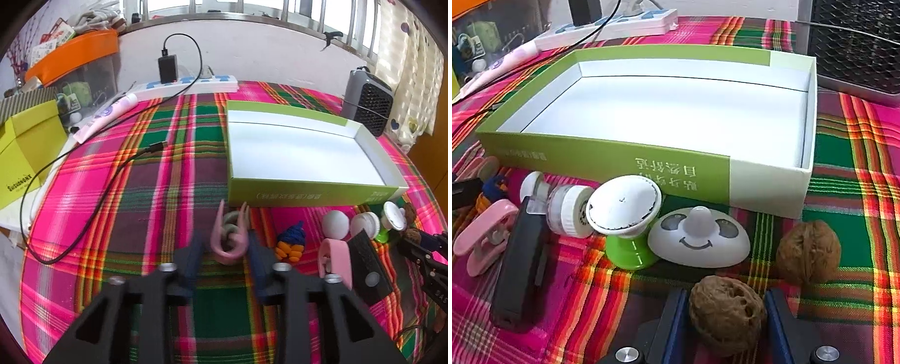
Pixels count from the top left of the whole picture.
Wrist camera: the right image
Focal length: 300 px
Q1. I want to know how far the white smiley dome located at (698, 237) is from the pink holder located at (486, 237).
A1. 129 millimetres

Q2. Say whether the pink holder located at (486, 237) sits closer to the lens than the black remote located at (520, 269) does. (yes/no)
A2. no

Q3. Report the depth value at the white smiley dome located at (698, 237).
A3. 122 millimetres

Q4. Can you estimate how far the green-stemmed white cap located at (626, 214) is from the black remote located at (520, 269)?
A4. 58 millimetres

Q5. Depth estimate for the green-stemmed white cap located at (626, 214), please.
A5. 123 millimetres

